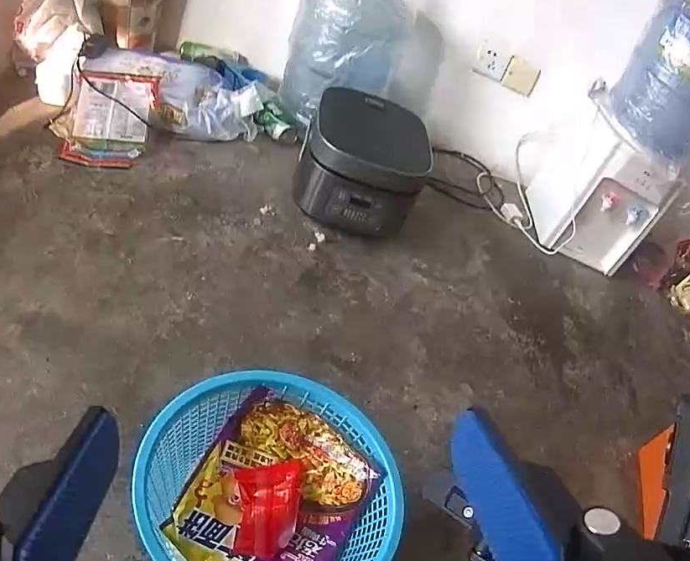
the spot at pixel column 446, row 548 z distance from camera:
67.1 cm
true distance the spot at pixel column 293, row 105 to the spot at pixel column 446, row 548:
99.2 cm
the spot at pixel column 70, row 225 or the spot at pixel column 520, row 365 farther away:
the spot at pixel column 520, row 365
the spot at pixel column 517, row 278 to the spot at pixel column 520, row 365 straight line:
25.4 cm
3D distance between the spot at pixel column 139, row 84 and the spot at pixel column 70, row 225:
37.5 cm
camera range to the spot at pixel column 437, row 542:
67.2 cm
